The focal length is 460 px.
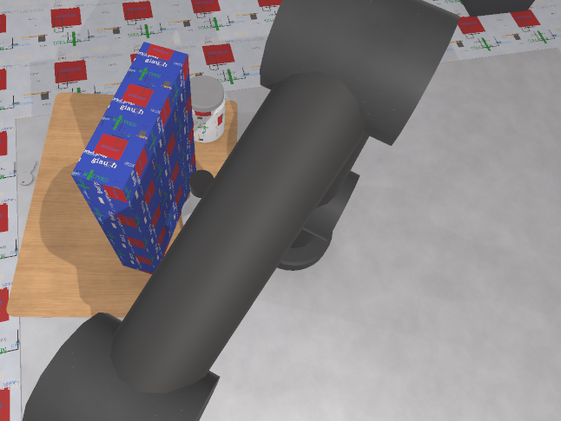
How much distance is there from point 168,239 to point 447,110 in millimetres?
613

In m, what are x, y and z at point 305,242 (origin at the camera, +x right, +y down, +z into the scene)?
(0.038, 0.050, 0.725)

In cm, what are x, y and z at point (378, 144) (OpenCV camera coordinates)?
(18.6, -12.7, 88.7)

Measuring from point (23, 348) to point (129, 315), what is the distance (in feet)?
1.40

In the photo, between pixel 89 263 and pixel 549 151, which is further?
pixel 549 151

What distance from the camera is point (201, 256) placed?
1.045ft

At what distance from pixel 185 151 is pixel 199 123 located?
124 millimetres

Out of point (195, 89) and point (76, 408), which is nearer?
point (76, 408)

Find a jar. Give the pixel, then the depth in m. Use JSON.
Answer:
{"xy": [207, 108], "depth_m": 0.746}

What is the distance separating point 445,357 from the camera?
0.73 metres

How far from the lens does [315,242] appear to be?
2.450 ft

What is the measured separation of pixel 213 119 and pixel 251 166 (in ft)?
1.59

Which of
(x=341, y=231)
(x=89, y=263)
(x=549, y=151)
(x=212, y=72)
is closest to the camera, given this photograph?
(x=89, y=263)

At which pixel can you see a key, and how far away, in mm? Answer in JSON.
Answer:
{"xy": [27, 175], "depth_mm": 763}

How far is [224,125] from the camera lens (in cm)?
83.9

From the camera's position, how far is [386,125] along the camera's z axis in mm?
321

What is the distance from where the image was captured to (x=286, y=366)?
695mm

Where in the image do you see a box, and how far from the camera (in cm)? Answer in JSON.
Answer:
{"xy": [142, 158], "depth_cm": 48.8}

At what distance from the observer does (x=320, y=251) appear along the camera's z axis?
2.434ft

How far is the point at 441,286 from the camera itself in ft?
2.57
